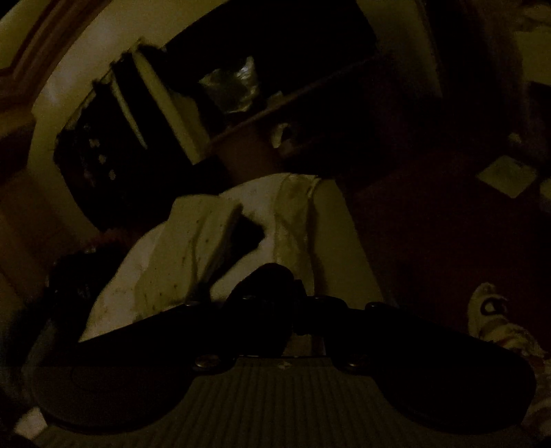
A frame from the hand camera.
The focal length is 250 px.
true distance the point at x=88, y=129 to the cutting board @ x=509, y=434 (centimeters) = cutting board not visible
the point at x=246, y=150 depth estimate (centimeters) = 129.5
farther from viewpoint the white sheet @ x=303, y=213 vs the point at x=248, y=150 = point at x=248, y=150
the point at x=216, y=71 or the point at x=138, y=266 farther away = point at x=216, y=71
